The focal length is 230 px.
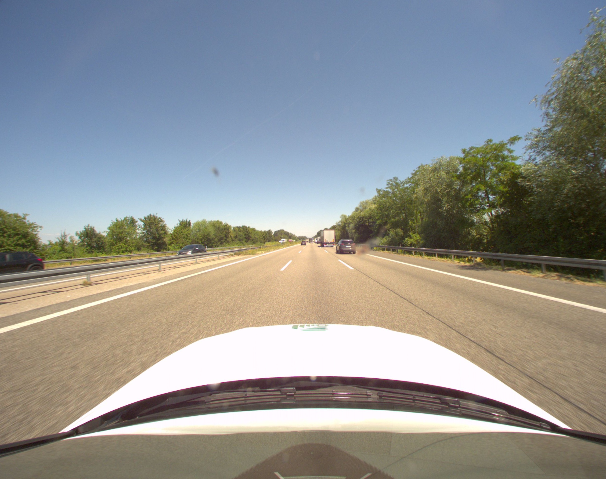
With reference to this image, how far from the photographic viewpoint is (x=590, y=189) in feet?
36.5

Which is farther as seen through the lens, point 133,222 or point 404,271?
point 133,222

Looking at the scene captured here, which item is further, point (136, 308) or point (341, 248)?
point (341, 248)

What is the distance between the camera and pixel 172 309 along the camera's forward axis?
5.18m

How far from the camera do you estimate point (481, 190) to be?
1770 centimetres

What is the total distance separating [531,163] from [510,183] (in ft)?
7.01

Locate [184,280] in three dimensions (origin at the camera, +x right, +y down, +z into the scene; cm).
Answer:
(-489, 168, 906)

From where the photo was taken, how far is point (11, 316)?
4.82 metres

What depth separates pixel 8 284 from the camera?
19.7 feet

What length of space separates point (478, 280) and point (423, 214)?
1881cm

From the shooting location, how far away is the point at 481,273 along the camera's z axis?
31.2 feet

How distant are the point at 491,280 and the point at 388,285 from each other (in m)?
3.90

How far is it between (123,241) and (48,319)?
155 feet

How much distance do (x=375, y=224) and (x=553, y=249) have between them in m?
33.1

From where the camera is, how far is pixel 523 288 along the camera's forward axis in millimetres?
6779

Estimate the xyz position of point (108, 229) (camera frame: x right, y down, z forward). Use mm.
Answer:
(-35349, -1497, 40254)

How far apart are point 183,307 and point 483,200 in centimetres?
2418

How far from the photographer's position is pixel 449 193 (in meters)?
20.3

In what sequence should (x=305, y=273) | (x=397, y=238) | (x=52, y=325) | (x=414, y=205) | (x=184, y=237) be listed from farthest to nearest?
(x=184, y=237) → (x=397, y=238) → (x=414, y=205) → (x=305, y=273) → (x=52, y=325)

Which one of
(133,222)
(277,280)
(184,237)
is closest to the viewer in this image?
(277,280)

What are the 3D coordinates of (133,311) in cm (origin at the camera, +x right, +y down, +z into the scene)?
(-389, 162, 507)

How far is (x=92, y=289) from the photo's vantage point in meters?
7.71

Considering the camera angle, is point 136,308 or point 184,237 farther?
point 184,237
